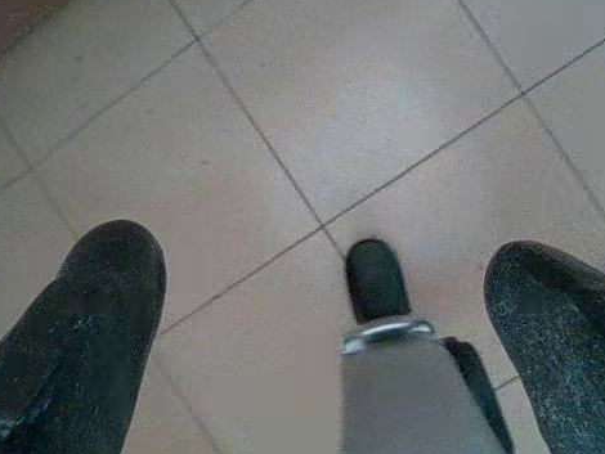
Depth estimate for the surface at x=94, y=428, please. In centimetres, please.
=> 6.9 cm
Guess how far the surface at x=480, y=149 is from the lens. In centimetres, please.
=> 62.9 cm
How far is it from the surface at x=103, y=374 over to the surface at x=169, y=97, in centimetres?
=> 65.3 cm
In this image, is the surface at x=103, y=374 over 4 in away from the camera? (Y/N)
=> N
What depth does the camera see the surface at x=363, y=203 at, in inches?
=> 25.8 in
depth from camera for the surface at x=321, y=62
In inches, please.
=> 25.5 in
